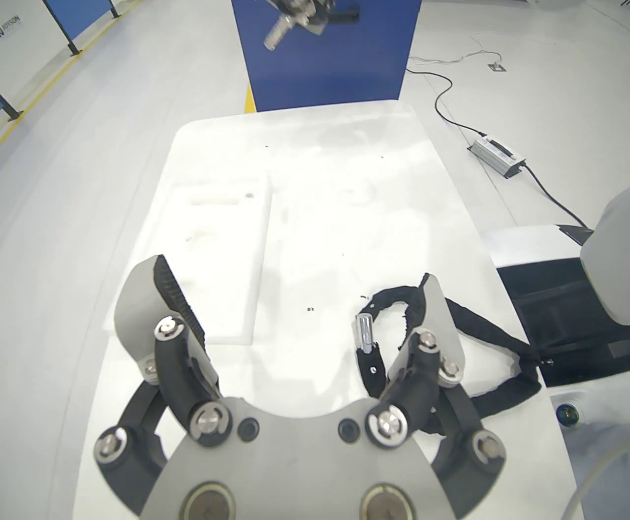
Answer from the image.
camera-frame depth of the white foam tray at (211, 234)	38.8 cm
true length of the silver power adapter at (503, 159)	28.8 cm
